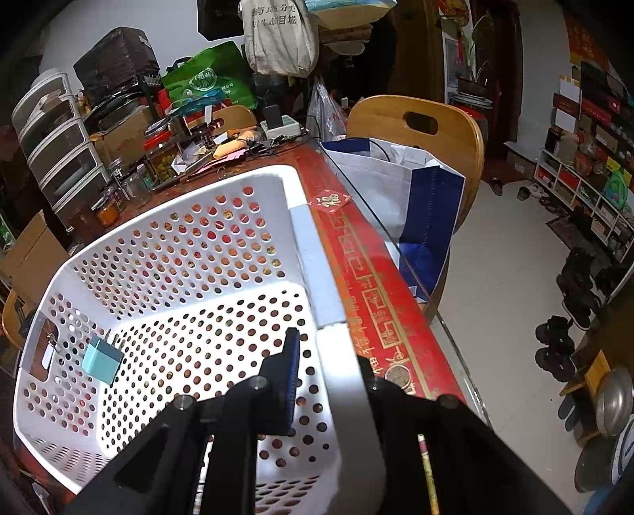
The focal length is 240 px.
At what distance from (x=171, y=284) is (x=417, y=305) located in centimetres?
25.0

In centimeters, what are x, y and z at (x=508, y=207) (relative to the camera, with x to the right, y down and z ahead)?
(154.0, -51.2, 143.0)

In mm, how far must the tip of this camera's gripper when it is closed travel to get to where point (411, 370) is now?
103

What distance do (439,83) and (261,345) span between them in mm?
2128

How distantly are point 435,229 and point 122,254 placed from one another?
536 mm

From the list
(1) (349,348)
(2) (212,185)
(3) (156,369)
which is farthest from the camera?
(3) (156,369)

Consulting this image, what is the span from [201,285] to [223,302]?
29mm

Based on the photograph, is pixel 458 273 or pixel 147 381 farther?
pixel 458 273

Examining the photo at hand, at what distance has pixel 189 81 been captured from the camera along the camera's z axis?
2.421ft

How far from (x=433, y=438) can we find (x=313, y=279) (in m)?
0.076

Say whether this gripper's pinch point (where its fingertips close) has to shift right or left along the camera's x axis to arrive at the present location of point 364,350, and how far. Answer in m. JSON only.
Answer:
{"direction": "right", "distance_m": 0.042}

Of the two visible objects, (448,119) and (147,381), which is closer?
(147,381)

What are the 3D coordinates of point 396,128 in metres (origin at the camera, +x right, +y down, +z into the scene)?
(0.207, -0.362, 0.513)

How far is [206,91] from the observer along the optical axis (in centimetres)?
78.2

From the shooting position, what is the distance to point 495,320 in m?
0.917

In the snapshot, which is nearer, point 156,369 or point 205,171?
point 156,369

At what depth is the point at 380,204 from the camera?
47.8cm

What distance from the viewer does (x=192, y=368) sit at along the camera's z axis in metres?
0.196

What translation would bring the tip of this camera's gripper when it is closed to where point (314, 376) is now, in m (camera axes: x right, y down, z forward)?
(-0.001, 0.047, 0.053)

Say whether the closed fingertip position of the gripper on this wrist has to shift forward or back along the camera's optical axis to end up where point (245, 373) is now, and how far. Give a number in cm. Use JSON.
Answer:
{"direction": "forward", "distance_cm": 6.4}

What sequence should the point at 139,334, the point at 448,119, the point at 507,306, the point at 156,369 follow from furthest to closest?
the point at 507,306 > the point at 448,119 > the point at 139,334 > the point at 156,369

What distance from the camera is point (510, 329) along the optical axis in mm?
866

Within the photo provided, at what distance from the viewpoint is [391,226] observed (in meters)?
0.501

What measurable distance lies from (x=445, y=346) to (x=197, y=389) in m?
0.228

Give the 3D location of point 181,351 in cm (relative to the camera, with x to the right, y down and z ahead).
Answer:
(-13.4, 8.0, 21.2)

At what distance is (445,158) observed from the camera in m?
0.416

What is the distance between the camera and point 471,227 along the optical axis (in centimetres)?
133.2
